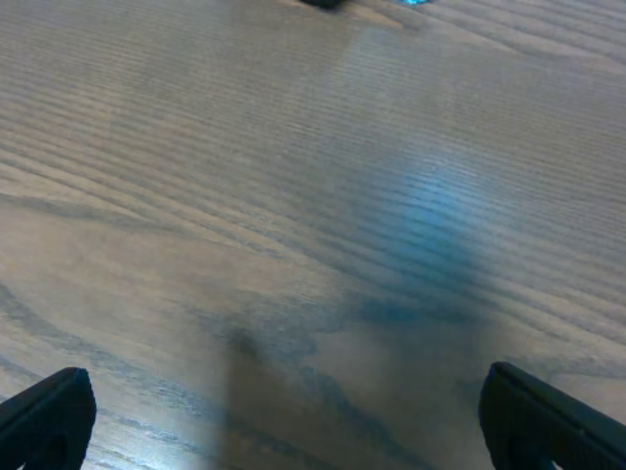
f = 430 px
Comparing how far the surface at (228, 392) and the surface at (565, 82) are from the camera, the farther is the surface at (565, 82).
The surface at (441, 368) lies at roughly 186 millimetres from the camera.
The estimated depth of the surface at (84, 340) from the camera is 179 millimetres.
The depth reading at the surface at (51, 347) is 177 millimetres.
